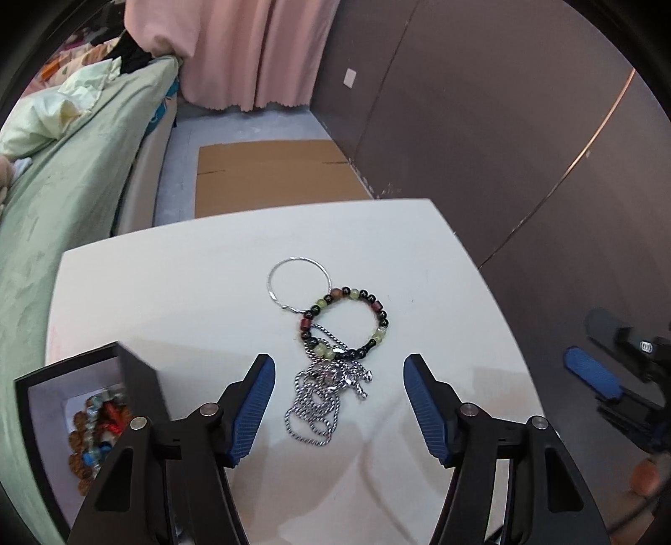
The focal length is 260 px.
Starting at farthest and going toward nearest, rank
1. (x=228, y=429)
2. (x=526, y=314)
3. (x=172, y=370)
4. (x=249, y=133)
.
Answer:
(x=249, y=133) > (x=526, y=314) > (x=172, y=370) > (x=228, y=429)

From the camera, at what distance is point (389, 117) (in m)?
0.768

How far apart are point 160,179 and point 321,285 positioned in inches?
40.01

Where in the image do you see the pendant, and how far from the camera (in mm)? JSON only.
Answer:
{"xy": [340, 375], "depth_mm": 171}

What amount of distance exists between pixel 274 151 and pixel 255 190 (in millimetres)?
304

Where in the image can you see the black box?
(84, 403)

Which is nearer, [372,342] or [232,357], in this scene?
[232,357]

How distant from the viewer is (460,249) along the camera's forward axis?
0.270 metres

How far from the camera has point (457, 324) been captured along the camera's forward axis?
21.8cm

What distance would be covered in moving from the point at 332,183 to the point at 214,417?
1026mm

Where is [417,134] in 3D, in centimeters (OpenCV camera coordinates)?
(25.6, -50.1, 68.6)

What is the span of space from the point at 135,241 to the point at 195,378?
141mm

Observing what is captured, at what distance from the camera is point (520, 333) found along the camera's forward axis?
0.519m

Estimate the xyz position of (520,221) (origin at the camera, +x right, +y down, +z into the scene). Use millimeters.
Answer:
(422, -160, 469)

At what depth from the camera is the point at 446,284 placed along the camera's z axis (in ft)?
0.785

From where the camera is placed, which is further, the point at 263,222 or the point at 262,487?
the point at 263,222

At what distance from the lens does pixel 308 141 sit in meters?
1.127

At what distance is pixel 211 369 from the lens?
0.152 metres

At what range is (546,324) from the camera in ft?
1.468

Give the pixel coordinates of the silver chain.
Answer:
[313,409]
